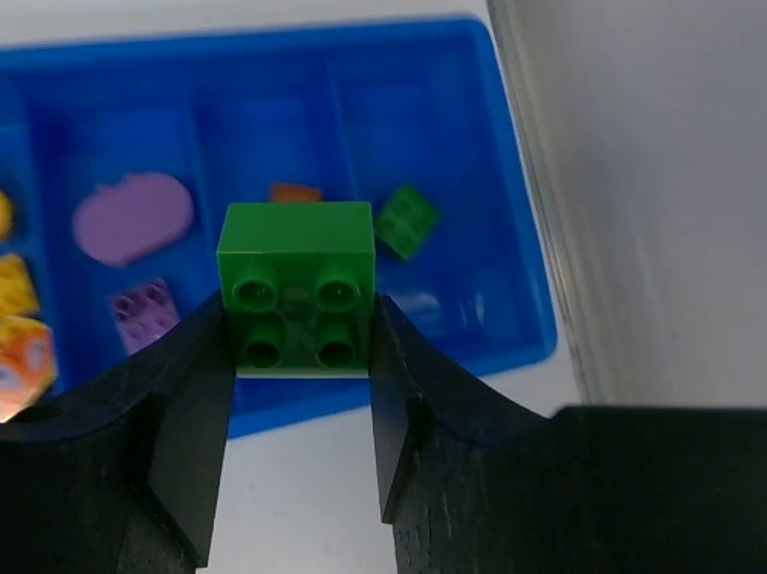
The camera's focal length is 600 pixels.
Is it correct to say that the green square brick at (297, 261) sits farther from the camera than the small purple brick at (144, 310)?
no
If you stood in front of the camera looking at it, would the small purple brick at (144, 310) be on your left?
no
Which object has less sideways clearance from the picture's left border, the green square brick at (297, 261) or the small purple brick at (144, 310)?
the small purple brick
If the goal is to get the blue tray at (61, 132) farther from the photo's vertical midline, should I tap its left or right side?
right
